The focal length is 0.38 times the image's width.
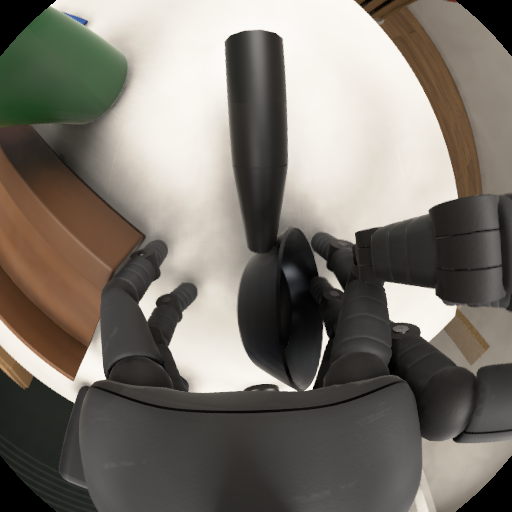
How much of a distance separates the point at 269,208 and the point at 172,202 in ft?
0.247

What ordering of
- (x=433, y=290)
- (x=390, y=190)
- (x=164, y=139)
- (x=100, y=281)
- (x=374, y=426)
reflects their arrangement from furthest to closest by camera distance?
(x=433, y=290)
(x=390, y=190)
(x=164, y=139)
(x=100, y=281)
(x=374, y=426)

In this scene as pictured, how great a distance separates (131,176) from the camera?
10.4 centimetres

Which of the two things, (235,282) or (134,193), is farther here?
(235,282)

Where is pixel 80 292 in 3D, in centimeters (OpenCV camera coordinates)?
(-15.7, 3.3, 12.3)

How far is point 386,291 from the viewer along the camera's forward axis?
18.4 cm

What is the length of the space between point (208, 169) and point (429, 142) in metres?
0.193

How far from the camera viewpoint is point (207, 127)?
9.7 cm

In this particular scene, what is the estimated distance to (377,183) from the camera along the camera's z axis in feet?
0.406

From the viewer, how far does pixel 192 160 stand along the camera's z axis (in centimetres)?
10.6

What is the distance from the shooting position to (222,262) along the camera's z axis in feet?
0.472

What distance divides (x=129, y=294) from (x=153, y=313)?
0.043 metres

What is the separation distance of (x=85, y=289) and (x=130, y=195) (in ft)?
0.309

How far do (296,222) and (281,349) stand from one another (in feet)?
0.297

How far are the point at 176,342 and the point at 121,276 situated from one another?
0.141 metres

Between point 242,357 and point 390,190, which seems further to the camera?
point 242,357

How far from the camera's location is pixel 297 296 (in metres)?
0.155

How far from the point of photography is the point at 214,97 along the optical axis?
8.8 cm

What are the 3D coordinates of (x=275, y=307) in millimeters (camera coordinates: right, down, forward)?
(7, 19, 71)

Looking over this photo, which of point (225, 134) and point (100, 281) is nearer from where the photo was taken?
point (100, 281)

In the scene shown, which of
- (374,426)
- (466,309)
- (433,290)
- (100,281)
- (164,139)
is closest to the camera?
(374,426)

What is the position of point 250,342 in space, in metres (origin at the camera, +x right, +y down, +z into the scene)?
(-0.003, 0.040, 0.084)

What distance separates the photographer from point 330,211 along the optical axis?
13.2cm
